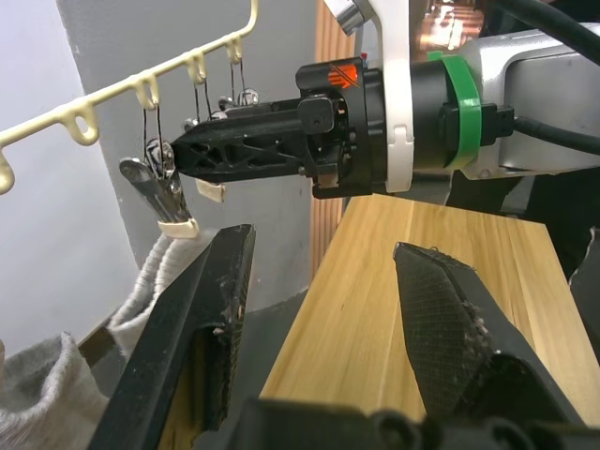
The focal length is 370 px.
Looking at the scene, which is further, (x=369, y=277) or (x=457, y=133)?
(x=369, y=277)

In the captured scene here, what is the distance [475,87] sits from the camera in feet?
0.449

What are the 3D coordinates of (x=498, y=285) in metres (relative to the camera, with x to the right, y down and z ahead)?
(0.242, 0.071, 0.442)

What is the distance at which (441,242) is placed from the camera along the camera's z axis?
516 millimetres

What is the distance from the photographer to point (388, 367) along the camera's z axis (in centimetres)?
34.4

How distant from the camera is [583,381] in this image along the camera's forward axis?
1.084 feet

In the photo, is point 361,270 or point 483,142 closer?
point 483,142

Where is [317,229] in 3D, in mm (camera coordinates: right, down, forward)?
(27, 4, 553)

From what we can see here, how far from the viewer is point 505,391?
0.201 ft

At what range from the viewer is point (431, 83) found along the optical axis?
5.55 inches

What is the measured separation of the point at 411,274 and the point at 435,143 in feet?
0.244

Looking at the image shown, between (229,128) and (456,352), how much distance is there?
12.0 centimetres

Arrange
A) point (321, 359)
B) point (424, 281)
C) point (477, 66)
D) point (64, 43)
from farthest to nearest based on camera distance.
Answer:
1. point (64, 43)
2. point (321, 359)
3. point (477, 66)
4. point (424, 281)

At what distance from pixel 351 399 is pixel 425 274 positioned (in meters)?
0.271

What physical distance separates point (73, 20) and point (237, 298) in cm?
94.0

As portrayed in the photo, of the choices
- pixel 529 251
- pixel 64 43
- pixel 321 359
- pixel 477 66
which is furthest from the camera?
pixel 64 43

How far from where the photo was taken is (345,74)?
141 mm

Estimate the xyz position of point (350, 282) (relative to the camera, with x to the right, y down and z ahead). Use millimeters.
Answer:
(62, 68, 444)

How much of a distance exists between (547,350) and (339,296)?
21.6 centimetres

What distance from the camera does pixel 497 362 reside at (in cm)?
6.0

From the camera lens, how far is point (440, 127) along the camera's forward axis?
0.142 meters

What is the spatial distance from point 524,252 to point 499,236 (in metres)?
0.043

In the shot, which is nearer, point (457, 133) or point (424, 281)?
point (424, 281)
